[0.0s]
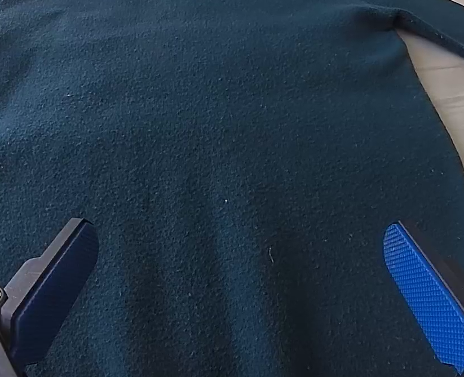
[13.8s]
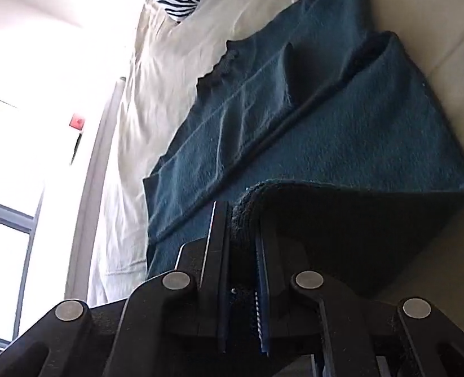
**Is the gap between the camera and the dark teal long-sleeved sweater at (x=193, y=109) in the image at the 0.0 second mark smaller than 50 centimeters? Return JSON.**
{"value": true}

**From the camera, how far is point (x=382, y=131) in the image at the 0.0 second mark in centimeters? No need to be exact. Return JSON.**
{"value_cm": 25}

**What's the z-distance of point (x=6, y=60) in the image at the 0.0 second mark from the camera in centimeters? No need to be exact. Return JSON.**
{"value_cm": 27}

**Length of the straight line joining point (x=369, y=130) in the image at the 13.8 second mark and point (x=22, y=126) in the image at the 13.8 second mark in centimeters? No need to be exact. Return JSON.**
{"value_cm": 328}

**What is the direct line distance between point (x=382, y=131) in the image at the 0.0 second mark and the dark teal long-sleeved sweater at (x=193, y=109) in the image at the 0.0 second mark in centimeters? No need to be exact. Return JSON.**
{"value_cm": 15}

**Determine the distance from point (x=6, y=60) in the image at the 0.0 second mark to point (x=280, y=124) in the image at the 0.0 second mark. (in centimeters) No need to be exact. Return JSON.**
{"value_cm": 27}

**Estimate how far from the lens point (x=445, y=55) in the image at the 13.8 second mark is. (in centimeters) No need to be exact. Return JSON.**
{"value_cm": 22}

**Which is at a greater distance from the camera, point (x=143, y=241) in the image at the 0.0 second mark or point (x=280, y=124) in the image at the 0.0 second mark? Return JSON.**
{"value": "point (x=280, y=124) in the image at the 0.0 second mark"}

